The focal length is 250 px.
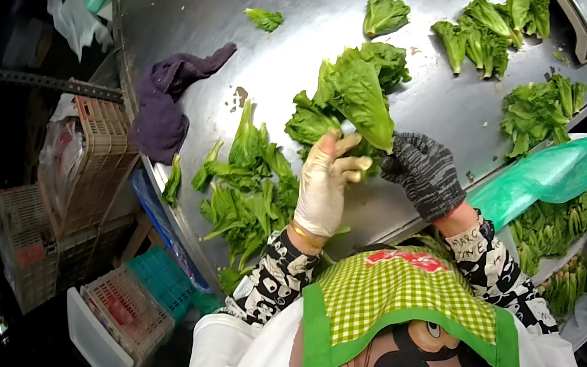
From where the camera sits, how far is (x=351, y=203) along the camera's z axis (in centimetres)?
45.1

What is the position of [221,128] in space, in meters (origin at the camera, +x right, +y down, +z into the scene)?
(-0.149, -0.110, 0.491)

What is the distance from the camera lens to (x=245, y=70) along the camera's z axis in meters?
0.470

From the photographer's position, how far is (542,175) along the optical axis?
0.287m

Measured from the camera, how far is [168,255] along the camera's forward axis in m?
1.386

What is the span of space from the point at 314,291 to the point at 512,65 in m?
0.594

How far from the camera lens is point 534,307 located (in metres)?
0.182

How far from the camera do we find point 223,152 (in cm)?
49.4

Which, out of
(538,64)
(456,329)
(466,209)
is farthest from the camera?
(538,64)

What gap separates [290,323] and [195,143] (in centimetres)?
40.2

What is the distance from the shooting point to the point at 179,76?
45.8 cm

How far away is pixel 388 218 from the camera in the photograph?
0.444 m

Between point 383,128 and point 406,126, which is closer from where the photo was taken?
point 383,128

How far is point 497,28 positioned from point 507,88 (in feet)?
0.440

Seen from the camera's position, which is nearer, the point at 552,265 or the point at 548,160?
the point at 548,160

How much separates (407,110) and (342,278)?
0.319 m

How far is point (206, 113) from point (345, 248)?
38.9 cm

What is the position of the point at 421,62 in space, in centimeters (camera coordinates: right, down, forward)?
(23.3, -24.0, 40.2)

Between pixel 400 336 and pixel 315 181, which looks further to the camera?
pixel 315 181

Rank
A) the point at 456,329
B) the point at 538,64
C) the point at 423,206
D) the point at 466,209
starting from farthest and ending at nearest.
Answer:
the point at 538,64, the point at 423,206, the point at 466,209, the point at 456,329

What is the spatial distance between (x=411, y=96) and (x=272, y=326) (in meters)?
0.434

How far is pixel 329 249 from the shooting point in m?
0.472

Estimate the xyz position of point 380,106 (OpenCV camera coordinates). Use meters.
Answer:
(0.101, -0.094, 0.282)
